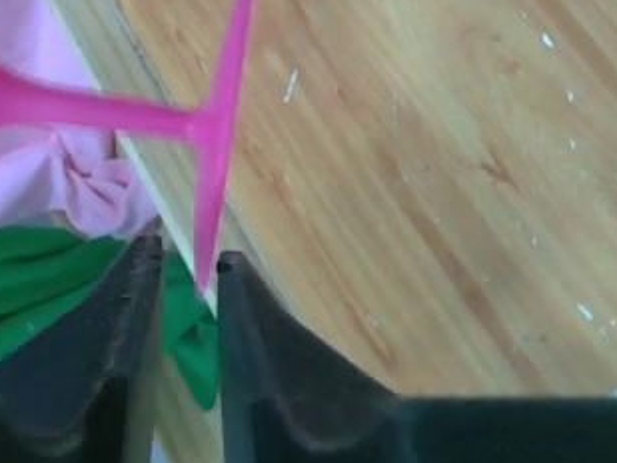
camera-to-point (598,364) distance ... 15 inches
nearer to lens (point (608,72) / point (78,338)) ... point (78,338)
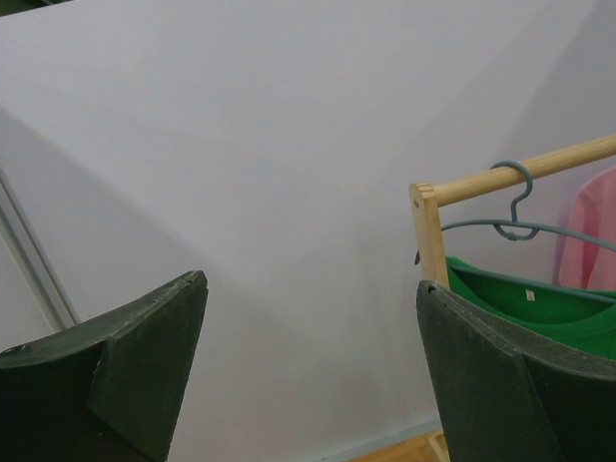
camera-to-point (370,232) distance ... 28 inches
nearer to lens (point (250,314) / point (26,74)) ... point (26,74)
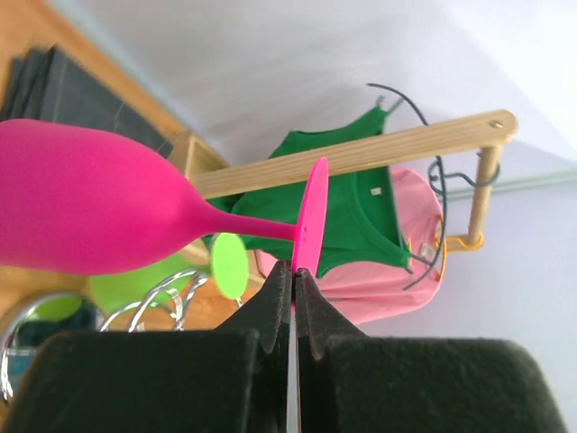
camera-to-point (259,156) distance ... 36 inches
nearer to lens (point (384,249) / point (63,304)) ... point (63,304)
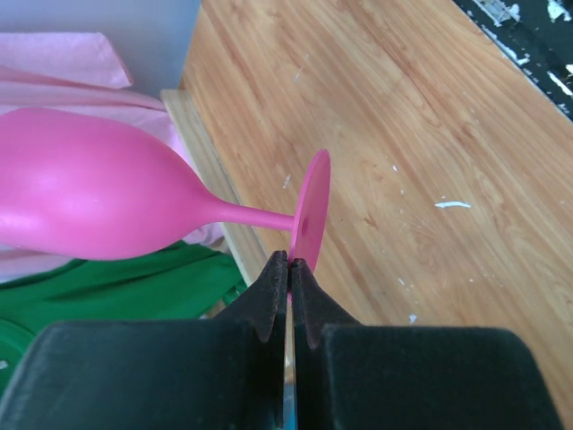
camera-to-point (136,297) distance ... 20 inches
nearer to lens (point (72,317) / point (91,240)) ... point (91,240)
